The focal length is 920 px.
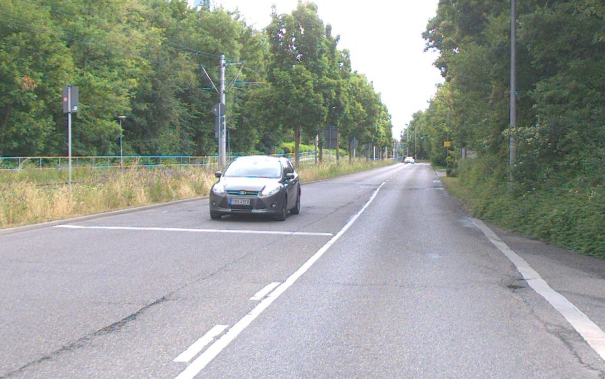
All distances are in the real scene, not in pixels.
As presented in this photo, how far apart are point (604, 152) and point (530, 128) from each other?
14.2 ft

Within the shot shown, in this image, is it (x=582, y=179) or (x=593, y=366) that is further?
(x=582, y=179)

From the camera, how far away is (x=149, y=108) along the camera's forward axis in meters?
72.9

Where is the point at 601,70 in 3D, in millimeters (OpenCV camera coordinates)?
(6612, -2497, 20000)

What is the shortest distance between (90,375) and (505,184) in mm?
19147

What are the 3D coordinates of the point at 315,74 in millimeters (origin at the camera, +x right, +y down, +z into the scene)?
(782, -6944, 58390)

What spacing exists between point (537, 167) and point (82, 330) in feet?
47.8

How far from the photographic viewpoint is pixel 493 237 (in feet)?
61.8

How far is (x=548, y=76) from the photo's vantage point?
2413 centimetres

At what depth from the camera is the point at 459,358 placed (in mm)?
7247

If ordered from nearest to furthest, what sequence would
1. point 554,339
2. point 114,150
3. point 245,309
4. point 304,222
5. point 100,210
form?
point 554,339, point 245,309, point 304,222, point 100,210, point 114,150

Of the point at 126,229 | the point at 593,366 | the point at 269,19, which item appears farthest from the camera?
the point at 269,19

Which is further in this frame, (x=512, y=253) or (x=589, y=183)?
(x=589, y=183)

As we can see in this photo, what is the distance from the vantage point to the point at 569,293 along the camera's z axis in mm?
10876

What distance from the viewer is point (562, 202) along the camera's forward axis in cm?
1783

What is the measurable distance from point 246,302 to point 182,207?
1754cm

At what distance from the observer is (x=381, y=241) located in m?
17.5

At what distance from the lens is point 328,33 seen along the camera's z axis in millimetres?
70112

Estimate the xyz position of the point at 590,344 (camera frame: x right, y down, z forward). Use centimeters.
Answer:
(248, 127, 788)

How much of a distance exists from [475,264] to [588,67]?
342 inches

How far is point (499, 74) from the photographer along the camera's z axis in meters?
24.7

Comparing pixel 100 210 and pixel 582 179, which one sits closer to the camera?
pixel 582 179

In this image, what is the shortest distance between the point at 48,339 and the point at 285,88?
4905 centimetres
